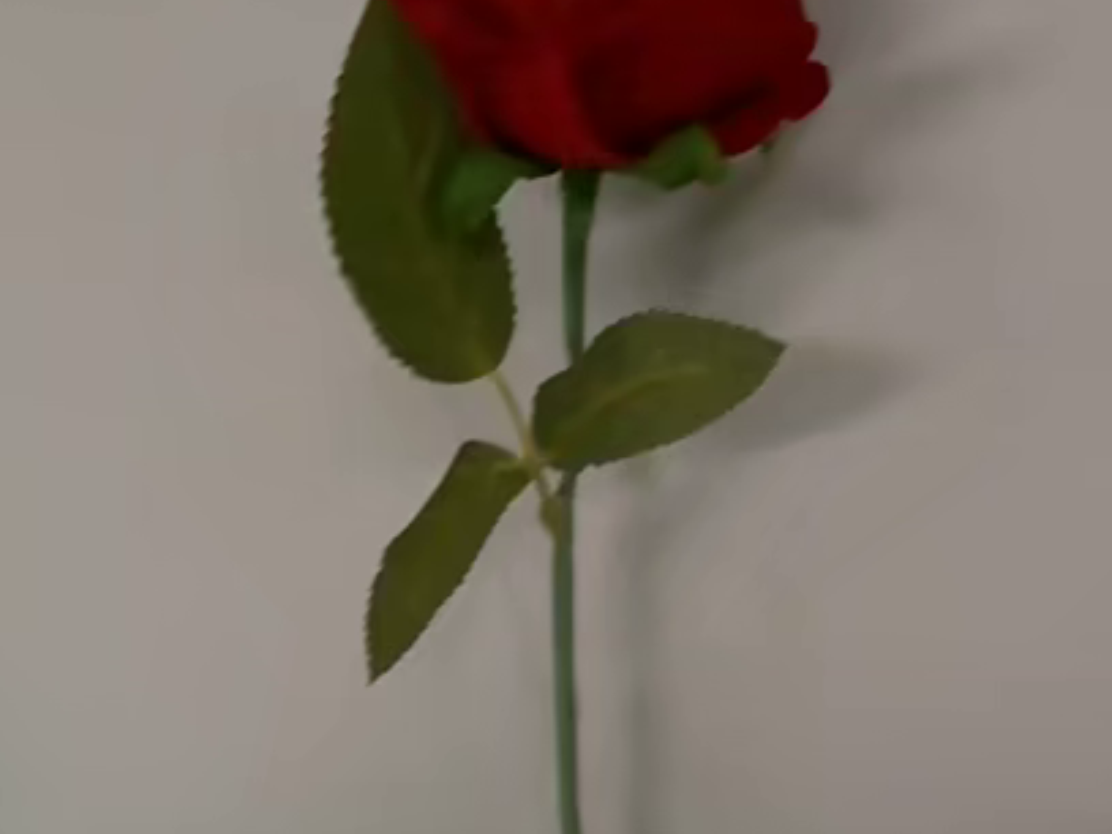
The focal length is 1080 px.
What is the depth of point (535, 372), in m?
0.28
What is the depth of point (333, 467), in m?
0.32
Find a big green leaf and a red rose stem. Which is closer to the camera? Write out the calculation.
Big green leaf: pixel (388, 140), depth ≈ 19.7 cm
Red rose stem: pixel (579, 194), depth ≈ 22.3 cm
Compare the depths: 19.7 < 22.3
Closer: big green leaf
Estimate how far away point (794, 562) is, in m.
0.25
